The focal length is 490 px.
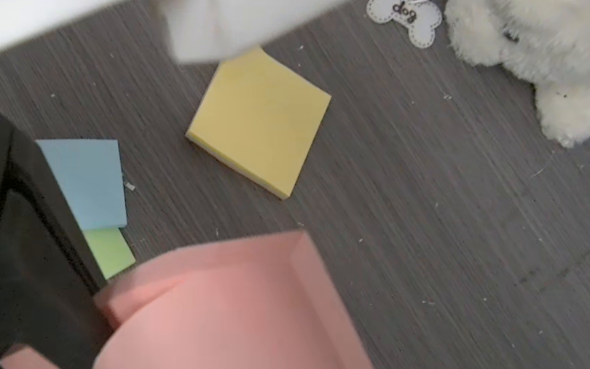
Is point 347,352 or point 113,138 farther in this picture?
point 113,138

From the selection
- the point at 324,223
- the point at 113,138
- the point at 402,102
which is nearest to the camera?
the point at 113,138

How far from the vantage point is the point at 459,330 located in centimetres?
36.7

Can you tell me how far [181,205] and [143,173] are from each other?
1.19 inches

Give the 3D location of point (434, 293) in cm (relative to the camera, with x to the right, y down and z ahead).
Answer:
(8.4, 6.9, 36.6)

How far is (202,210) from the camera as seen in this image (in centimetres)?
30.8

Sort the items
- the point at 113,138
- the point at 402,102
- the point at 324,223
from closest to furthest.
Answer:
the point at 113,138, the point at 324,223, the point at 402,102

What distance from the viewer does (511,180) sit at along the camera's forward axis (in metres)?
0.416

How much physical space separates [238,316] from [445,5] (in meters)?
0.361

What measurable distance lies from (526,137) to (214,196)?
0.237 metres

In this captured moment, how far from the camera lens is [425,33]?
0.414 m

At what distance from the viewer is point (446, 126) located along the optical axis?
1.325ft

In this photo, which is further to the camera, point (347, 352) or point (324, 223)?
point (324, 223)

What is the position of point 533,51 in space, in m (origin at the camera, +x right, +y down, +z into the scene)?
(0.135, -0.073, 0.378)

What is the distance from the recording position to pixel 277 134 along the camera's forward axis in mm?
333

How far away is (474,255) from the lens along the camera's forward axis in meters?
0.387

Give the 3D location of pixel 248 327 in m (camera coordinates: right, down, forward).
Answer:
(-0.009, 0.027, 0.099)

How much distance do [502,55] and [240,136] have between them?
184 millimetres

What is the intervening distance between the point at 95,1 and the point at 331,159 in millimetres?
300

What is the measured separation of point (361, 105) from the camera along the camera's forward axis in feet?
1.240

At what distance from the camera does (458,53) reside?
1.357ft

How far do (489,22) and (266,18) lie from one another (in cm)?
34.2

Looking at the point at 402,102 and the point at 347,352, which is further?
the point at 402,102
